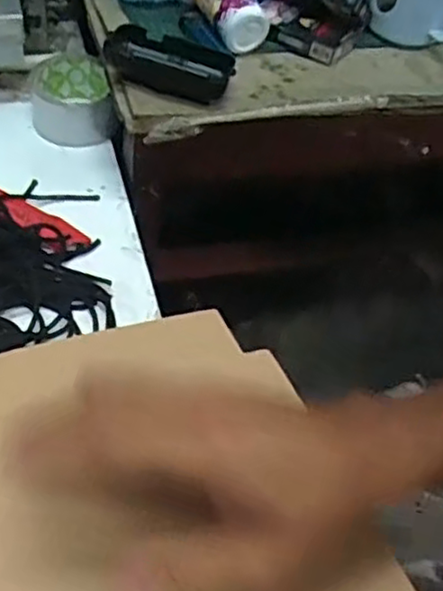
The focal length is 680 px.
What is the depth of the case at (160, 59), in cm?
59.1
